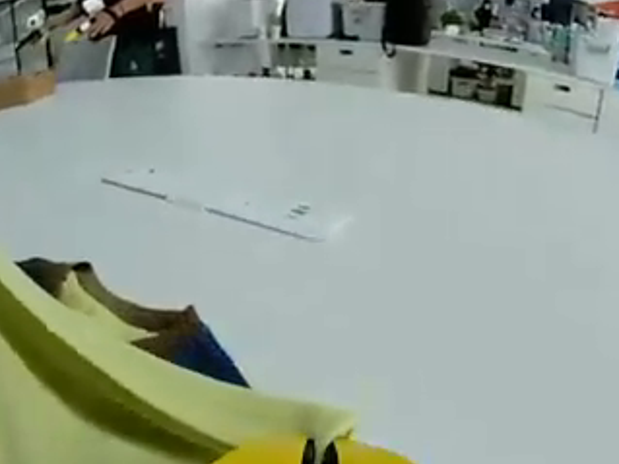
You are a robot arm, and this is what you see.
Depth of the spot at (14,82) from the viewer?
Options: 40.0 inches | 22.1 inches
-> 40.0 inches
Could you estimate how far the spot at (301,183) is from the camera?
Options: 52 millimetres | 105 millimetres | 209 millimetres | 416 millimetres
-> 416 millimetres
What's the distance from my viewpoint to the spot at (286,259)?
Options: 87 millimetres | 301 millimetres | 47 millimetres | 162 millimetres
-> 301 millimetres
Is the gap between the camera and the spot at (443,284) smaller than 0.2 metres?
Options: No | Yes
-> No
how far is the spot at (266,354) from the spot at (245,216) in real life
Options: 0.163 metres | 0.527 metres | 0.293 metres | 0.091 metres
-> 0.163 metres
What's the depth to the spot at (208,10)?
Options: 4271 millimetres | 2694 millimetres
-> 2694 millimetres
